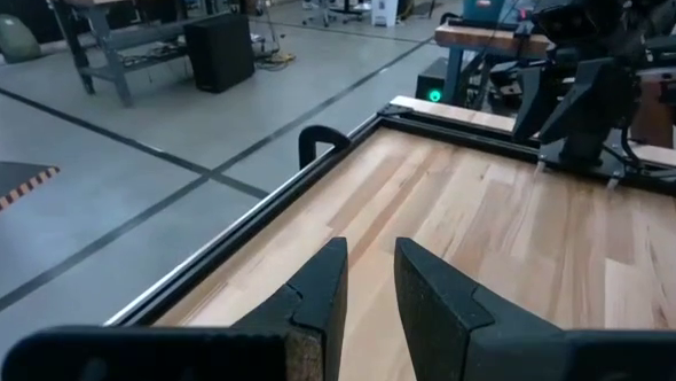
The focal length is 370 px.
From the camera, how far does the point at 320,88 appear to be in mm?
3462

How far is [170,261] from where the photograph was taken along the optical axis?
1648 mm

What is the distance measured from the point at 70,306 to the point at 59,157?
1437 millimetres

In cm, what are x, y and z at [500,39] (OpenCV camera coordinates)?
(66.6, -61.9, 150.8)

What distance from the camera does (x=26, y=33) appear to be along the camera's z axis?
4036mm

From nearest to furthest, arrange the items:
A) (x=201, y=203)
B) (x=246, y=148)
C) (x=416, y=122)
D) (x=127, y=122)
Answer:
1. (x=416, y=122)
2. (x=201, y=203)
3. (x=246, y=148)
4. (x=127, y=122)

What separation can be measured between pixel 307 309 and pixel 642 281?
52.0 centimetres

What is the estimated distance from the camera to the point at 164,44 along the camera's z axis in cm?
395.5

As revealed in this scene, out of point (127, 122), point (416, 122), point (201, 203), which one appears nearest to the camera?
point (416, 122)

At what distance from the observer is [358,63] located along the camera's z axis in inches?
161.80

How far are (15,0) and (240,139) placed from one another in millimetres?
3509

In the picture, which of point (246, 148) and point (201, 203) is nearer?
point (201, 203)

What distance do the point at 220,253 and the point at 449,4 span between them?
675.1cm

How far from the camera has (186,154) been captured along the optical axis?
2451 mm

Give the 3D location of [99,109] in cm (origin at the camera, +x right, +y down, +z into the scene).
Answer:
(-200.4, -67.8, 310.5)

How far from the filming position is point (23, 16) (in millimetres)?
4069

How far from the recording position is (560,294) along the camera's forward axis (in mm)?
415

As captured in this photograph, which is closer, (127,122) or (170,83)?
(127,122)

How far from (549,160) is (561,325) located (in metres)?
0.329

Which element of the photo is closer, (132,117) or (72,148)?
(72,148)

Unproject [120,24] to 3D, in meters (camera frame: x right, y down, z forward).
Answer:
(-2.126, -1.622, 3.617)

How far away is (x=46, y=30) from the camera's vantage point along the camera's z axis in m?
4.269

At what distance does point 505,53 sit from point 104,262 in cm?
195.1
